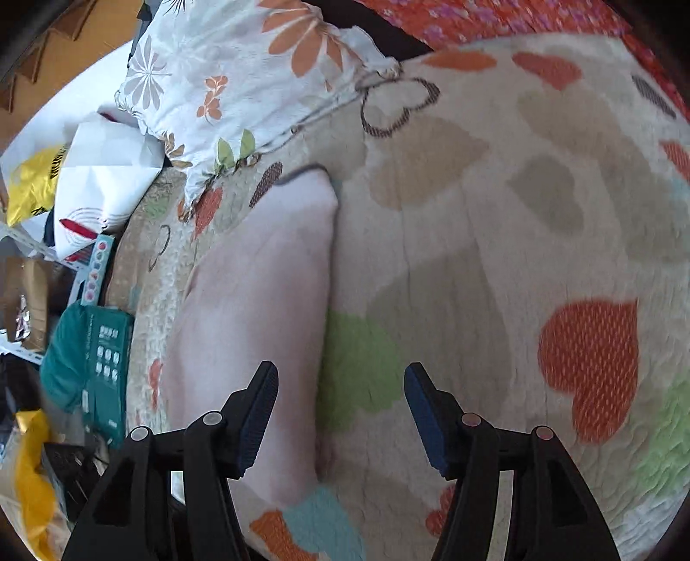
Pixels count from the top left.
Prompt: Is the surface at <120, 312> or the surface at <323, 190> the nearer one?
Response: Looks like the surface at <323, 190>.

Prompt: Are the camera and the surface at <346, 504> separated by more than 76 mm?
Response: Yes.

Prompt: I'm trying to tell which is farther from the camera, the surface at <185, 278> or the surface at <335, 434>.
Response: The surface at <185, 278>, I'd say.

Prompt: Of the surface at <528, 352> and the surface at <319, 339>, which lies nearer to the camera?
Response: Going with the surface at <528, 352>.

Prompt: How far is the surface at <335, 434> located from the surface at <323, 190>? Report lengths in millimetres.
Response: They're about 217 mm apart.

